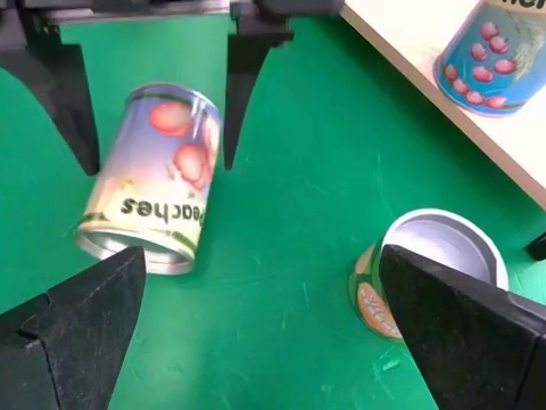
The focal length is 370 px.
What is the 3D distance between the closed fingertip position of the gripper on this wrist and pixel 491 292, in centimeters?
5.4

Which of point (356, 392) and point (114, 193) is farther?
point (356, 392)

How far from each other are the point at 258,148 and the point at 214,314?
5.01 inches

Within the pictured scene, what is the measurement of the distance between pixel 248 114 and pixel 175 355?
7.31 inches

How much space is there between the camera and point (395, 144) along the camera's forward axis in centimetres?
30.1

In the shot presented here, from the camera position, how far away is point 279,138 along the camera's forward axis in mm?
291

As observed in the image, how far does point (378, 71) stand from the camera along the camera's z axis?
0.34 m

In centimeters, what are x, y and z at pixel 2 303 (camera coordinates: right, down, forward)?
(-16.6, 6.1, 21.2)

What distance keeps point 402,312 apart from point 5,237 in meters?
0.25

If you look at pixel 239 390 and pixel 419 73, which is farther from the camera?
pixel 419 73

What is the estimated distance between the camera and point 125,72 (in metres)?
0.30

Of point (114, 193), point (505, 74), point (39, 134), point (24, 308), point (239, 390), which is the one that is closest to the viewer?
point (24, 308)

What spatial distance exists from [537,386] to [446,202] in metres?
0.24

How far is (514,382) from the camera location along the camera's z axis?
0.220 feet

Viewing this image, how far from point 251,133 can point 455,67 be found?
14.4 cm

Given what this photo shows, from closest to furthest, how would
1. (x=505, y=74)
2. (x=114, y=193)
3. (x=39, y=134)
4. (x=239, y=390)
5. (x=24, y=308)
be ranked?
(x=24, y=308) → (x=114, y=193) → (x=239, y=390) → (x=505, y=74) → (x=39, y=134)

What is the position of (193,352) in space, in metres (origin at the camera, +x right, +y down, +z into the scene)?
(-0.047, 0.086, 0.214)

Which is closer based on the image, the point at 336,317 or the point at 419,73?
the point at 336,317

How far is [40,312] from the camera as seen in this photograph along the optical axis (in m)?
0.06

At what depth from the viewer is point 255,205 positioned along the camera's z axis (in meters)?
0.26

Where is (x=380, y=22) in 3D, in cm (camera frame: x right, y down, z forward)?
(8.4, -14.3, 29.9)

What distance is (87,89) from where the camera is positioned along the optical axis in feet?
0.68

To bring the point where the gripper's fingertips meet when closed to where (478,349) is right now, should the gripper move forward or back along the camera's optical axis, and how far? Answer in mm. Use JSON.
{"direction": "back", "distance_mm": 35}

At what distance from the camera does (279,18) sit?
158mm

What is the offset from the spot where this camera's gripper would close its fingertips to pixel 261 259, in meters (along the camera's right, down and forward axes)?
(-0.008, 0.017, 0.135)

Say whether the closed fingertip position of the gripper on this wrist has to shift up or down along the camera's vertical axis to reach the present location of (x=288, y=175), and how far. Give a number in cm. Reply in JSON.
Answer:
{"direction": "up", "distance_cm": 4.0}
